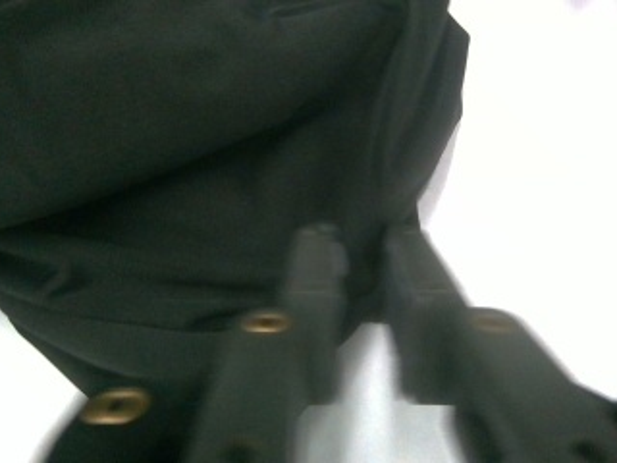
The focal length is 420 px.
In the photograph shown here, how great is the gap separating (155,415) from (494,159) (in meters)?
0.130

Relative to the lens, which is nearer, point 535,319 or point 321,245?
point 321,245

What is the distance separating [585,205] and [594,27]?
0.094 meters

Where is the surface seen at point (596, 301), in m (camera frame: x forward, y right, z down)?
(0.121, 0.085, 0.021)

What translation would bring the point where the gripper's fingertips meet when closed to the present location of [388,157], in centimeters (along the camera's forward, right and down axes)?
(1.5, 1.2, -2.9)

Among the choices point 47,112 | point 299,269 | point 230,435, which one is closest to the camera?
point 230,435

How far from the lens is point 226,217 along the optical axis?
12.3 centimetres

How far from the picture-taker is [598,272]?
0.125m

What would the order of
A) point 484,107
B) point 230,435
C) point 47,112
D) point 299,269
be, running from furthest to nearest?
point 484,107, point 47,112, point 299,269, point 230,435

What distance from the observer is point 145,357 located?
0.099 meters

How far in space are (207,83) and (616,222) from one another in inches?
5.32

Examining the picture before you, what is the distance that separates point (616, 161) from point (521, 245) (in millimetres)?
54

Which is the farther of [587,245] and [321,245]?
[587,245]

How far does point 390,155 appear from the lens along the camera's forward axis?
128 mm

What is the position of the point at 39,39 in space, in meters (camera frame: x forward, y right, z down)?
(0.111, -0.072, -0.051)

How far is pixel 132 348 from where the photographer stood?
3.98 inches

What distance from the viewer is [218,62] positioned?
0.389ft

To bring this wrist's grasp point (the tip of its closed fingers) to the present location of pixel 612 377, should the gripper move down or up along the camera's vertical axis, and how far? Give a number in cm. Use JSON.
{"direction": "down", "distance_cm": 2.8}

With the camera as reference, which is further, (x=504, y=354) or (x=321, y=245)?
(x=321, y=245)

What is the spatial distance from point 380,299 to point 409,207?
31 mm

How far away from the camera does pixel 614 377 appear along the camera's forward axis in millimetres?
96

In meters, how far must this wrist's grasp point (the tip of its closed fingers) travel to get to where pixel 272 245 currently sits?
0.023

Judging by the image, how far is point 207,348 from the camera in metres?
0.098

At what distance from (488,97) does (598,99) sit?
0.046 m

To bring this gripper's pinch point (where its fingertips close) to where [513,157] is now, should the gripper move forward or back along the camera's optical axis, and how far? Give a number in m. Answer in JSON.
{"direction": "forward", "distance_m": 0.030}

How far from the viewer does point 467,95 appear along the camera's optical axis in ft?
0.496

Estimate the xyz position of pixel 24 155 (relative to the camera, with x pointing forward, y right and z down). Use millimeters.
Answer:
(113, -77, -21)
